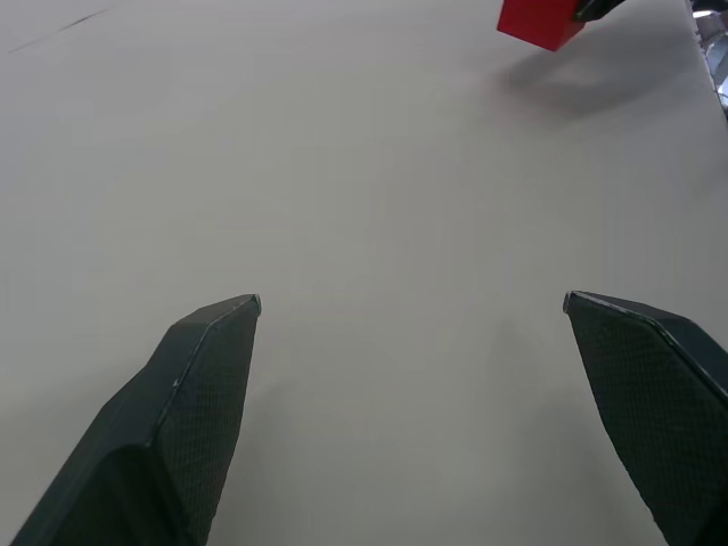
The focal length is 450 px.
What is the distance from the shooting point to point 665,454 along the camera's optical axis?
0.221 ft

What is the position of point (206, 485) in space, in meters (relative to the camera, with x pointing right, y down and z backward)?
(-0.024, 0.032, -0.067)

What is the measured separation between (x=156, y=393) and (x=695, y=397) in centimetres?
7.4

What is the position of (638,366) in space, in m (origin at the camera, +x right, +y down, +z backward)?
(0.046, 0.016, -0.074)

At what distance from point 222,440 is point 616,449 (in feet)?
0.23

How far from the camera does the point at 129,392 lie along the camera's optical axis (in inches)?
2.43

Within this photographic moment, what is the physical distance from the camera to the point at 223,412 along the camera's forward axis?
0.07 meters

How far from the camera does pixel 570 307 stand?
99 mm

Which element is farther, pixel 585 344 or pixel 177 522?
pixel 585 344

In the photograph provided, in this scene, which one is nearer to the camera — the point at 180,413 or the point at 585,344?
the point at 180,413

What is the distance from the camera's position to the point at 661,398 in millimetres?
69

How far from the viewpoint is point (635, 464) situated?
0.244 feet

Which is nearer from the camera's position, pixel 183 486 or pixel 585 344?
pixel 183 486

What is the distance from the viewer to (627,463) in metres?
0.08

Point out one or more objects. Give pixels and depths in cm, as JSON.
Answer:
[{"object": "red cube", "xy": [544, 19], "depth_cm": 19.5}]

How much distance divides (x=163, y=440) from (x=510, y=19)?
0.22m

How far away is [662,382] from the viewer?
6.8 cm
